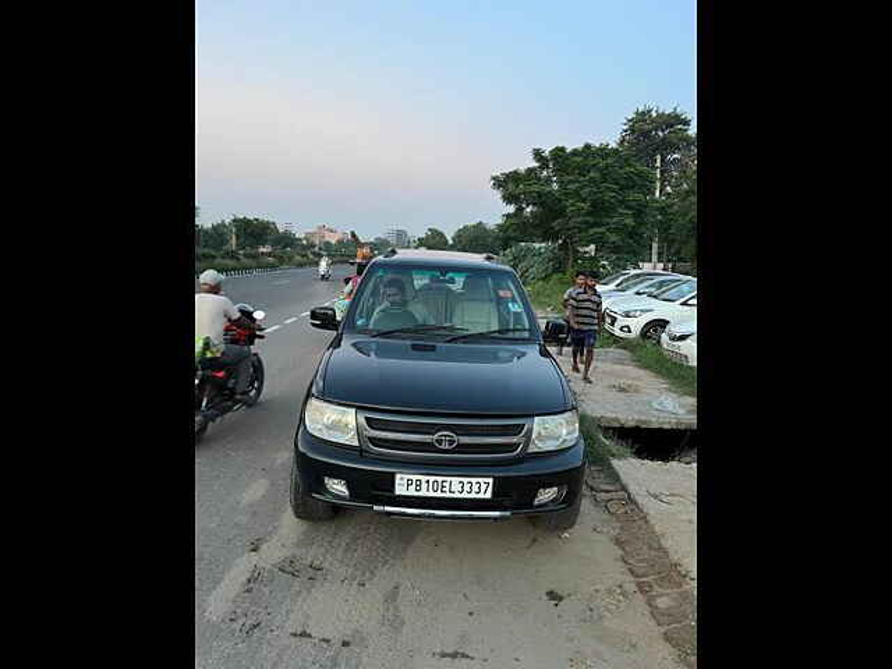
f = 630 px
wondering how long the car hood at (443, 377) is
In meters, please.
close to 1.407 m
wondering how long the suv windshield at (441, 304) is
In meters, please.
close to 1.331 m
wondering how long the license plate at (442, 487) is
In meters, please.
close to 0.509 m
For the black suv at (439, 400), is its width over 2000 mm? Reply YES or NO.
NO.
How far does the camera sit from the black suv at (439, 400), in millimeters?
3402 mm or so.
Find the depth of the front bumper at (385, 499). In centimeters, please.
332.5 cm.
